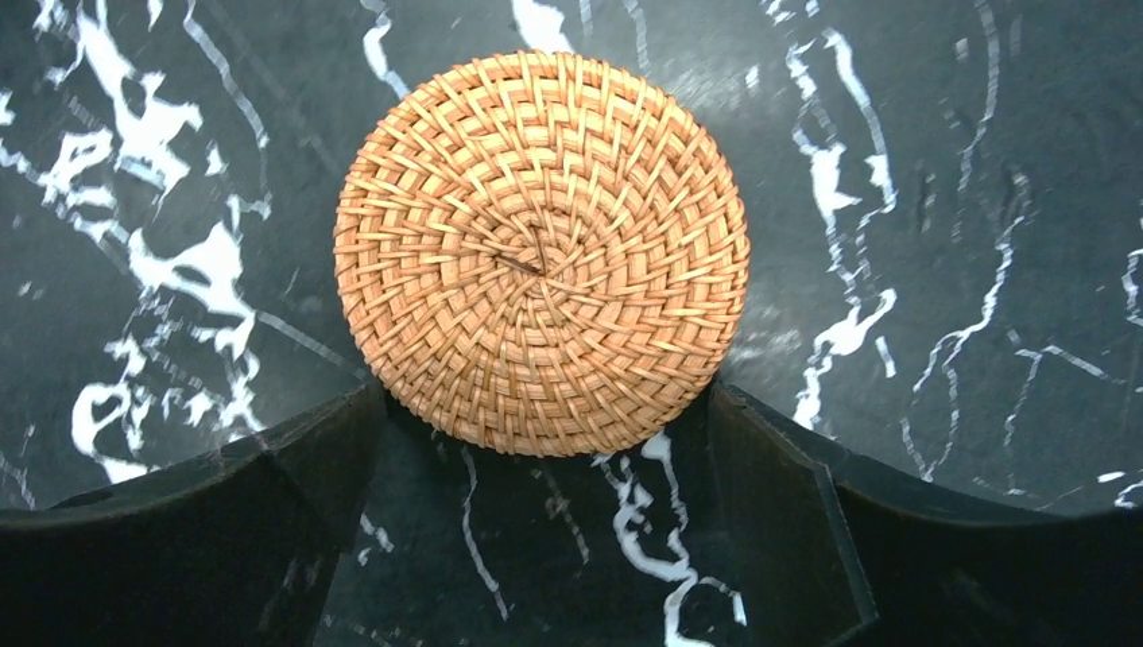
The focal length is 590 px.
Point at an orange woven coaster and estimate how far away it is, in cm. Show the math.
Position in the image: (541, 245)
Opposite edges: (334, 254), (747, 254)
Span in the image = 747 − 334 = 413 px
Actual span ≈ 9.3 cm
Distance = focal length × actual span ÷ span in the image = 590 × 9.3 ÷ 413 = 13.3 cm
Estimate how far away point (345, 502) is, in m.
0.124
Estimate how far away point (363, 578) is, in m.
0.166
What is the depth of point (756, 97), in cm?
13.6
